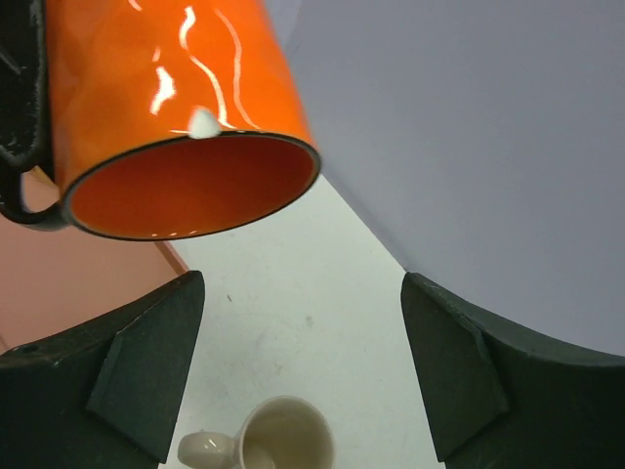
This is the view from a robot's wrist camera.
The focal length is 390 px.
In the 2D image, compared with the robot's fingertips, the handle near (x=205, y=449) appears lower.
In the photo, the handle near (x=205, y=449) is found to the left of the gripper.
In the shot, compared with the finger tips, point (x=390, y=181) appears higher.
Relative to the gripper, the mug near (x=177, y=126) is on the left.
